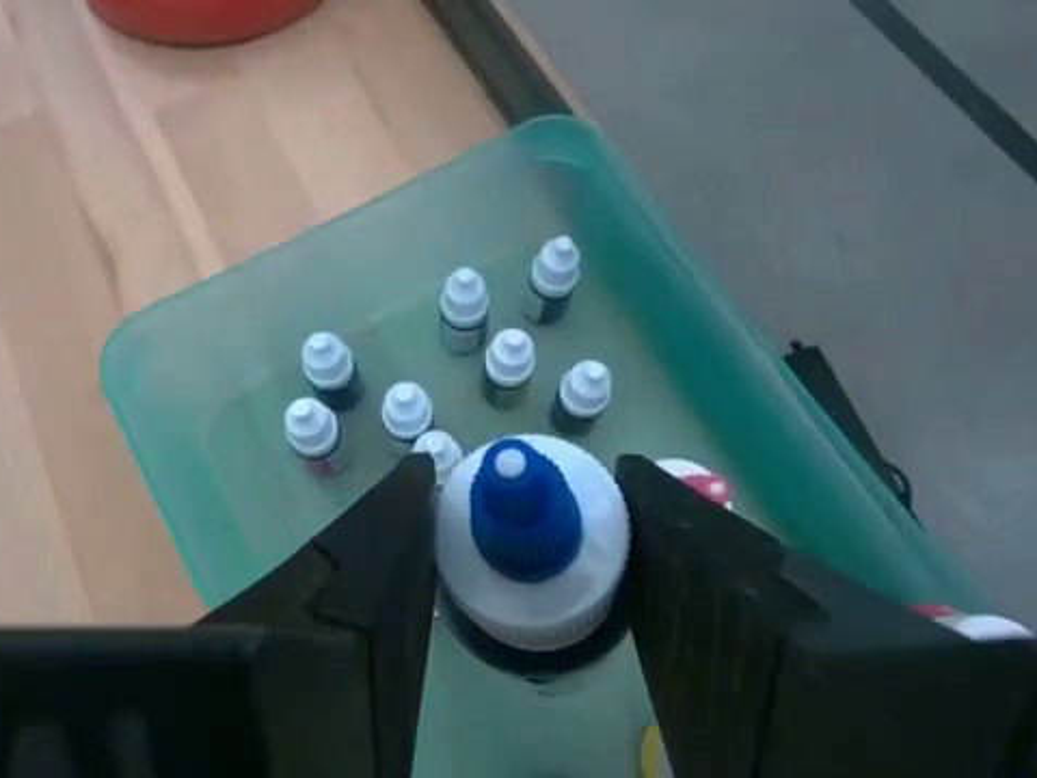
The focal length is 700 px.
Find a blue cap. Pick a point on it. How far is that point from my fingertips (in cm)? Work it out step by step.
Where the fingertips would meet: at (515, 508), depth ≈ 10.9 cm
Blue cap: at (515, 508), depth ≈ 8.2 cm
Ahead = object depth − fingertip depth = 8.2 − 10.9 = -2.7 cm
Right of the fingertips ≈ -0.3 cm
Down from the fingertips ≈ -0.5 cm
Straight-line distance = √(ahead² + right² + down²) = √((-2.7)² + (-0.3)² + (-0.5)²) = 2.8 cm
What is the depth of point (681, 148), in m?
1.36
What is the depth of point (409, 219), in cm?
25.1
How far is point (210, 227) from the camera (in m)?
0.31
